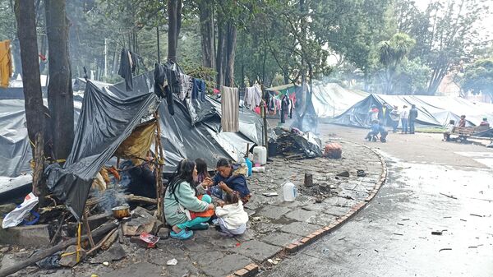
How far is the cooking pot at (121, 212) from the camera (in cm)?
517.6
